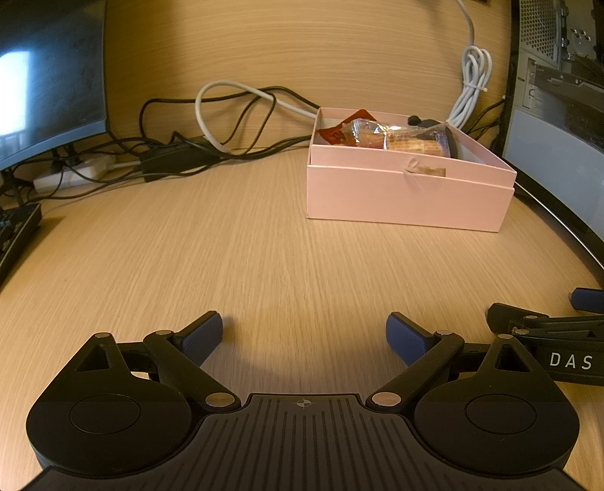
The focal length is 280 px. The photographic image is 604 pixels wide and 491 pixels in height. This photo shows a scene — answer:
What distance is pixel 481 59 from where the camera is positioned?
273 mm

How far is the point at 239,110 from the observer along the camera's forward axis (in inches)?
14.58

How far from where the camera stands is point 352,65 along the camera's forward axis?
339 mm

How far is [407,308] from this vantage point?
0.166 metres

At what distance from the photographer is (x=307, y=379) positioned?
0.424 ft

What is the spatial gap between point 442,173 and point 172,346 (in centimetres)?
22.4

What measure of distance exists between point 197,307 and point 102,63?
0.278 meters

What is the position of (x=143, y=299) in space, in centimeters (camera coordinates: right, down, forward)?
(-10.9, 3.6, 16.8)

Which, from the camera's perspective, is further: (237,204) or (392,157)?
(237,204)

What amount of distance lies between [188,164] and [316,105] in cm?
19.5

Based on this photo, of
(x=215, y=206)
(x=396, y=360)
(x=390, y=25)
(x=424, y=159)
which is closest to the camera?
(x=396, y=360)

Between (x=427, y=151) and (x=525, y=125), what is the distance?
212 mm

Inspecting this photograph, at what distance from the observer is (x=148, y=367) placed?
8.0cm

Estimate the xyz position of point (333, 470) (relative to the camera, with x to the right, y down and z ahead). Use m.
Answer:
(0.005, 0.041, 0.039)

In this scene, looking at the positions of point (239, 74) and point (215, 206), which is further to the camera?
point (239, 74)

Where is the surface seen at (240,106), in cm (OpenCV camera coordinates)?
(-9.2, -20.3, 36.7)

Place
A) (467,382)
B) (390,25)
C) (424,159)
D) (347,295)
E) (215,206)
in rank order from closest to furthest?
1. (467,382)
2. (347,295)
3. (424,159)
4. (215,206)
5. (390,25)

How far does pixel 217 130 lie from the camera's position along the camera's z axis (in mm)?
384

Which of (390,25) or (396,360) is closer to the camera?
(396,360)

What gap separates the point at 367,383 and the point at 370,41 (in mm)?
412

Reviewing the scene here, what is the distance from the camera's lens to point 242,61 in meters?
0.328

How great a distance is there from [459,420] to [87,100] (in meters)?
0.378

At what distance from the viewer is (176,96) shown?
34.7cm
